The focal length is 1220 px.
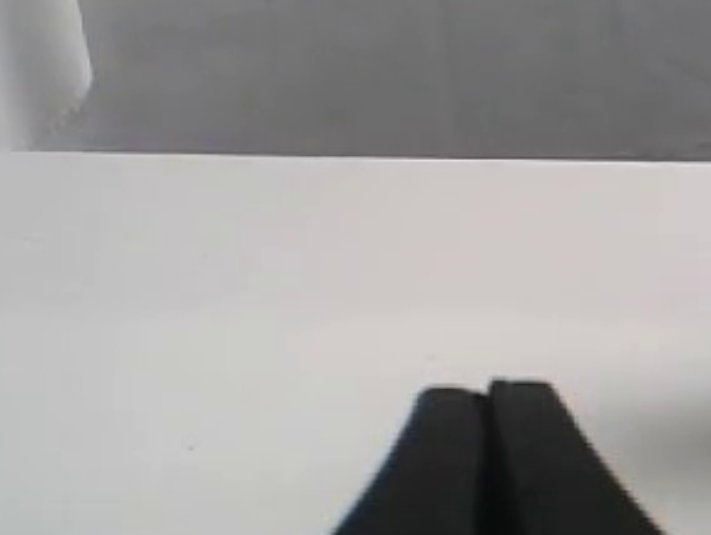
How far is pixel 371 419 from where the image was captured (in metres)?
0.477

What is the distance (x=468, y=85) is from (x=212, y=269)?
386 mm

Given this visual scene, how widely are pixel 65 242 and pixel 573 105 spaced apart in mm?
438

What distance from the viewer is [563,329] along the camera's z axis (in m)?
0.520

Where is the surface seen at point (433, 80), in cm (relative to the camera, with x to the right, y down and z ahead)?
(5.9, -14.2, 92.2)

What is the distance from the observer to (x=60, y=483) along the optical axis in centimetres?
46.3

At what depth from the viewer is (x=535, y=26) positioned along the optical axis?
896 mm

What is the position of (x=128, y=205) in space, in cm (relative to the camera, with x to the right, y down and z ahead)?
(-12.0, -3.4, 66.7)

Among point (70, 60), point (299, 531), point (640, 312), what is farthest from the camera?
point (70, 60)

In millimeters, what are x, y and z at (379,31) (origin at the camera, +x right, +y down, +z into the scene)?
(17, -177, 908)

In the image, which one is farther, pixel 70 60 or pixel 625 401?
pixel 70 60

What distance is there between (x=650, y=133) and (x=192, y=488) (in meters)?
0.587

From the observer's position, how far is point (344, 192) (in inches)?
25.96

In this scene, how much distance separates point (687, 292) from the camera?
537 mm

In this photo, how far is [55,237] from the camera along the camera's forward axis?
641 millimetres

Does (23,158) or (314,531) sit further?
(23,158)

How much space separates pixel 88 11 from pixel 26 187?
265 mm

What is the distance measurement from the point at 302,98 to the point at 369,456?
0.520 meters

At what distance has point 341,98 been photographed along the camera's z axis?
936mm

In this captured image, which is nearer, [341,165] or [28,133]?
[341,165]

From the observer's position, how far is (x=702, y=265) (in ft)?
1.829

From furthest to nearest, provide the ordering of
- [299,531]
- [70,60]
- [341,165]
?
[70,60] → [341,165] → [299,531]

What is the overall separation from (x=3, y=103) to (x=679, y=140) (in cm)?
50.4
